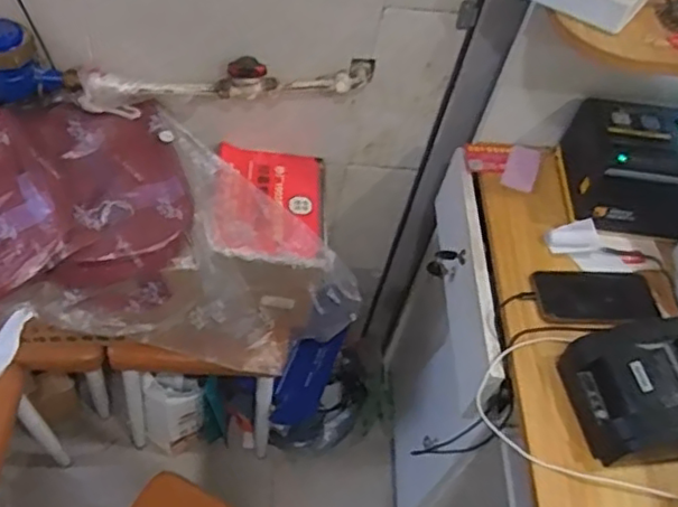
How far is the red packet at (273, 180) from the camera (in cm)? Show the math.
Opposite edges: (216, 148), (323, 233)
Physical size across the line of sight ≈ 21.2 cm
Size in the image = sqrt((323 - 216)^2 + (233 - 148)^2) = 137 px
Focal length ≈ 670 px
Depth = focal length * physical size / size in the image = 670 * 21.2 / 137 = 103.7 cm
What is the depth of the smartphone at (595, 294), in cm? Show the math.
Opposite edges: (534, 296), (654, 299)
Physical size across the line of sight ≈ 14.5 cm
Size in the image = sqrt((654 - 534)^2 + (299 - 296)^2) = 120 px
Depth = focal length * physical size / size in the image = 670 * 14.5 / 120 = 81.0 cm
